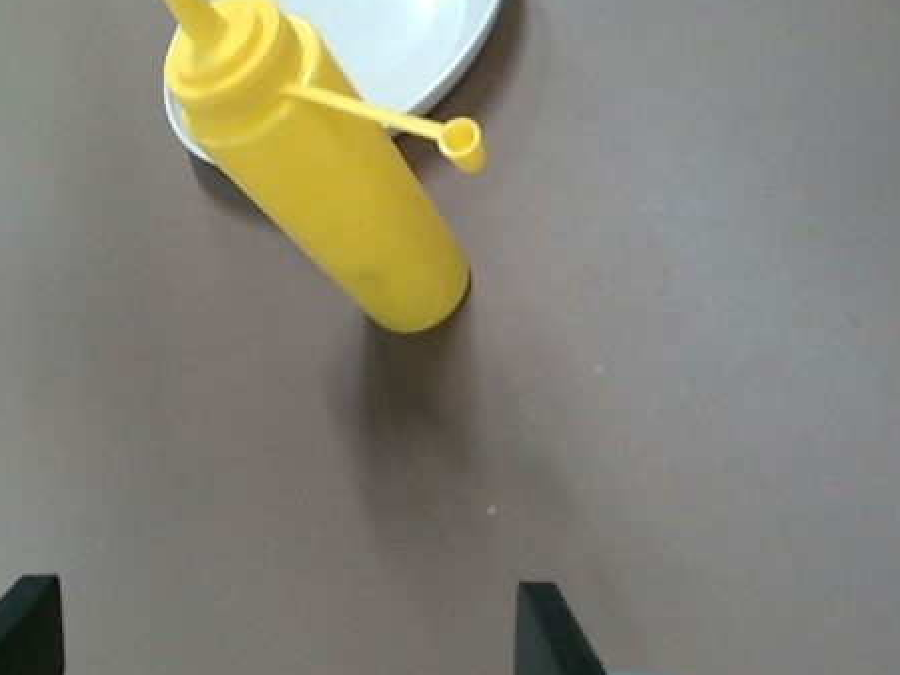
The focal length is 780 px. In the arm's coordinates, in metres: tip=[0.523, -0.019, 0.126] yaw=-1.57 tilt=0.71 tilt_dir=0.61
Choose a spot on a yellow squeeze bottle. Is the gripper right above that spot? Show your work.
Yellow squeeze bottle: at (273, 111)
Going straight down, the gripper lands at: (476, 628)
Offset right in the image: about -0.003 m
Offset up in the image: about 0.124 m
Image right, in the arm's axes = (cos(yaw), sin(yaw)) = (cos(-1.57), sin(-1.57)) = (0.001, -1.000)
Image up, in the arm's axes = (-sin(yaw), cos(yaw)) = (1.000, 0.001)
Move = offset right * image right + offset up * image up = -0.003 * (0.001, -1.000) + 0.124 * (1.000, 0.001) = (0.124, 0.003) m
Goal = tip + move = (0.523, -0.019) + (0.124, 0.003) = (0.647, -0.016) m
Distance to move = sqrt(0.124^2 + 0.003^2) = 0.124 m
Lined up (within 0.02 m)? 0.124 >= 0.02, so no
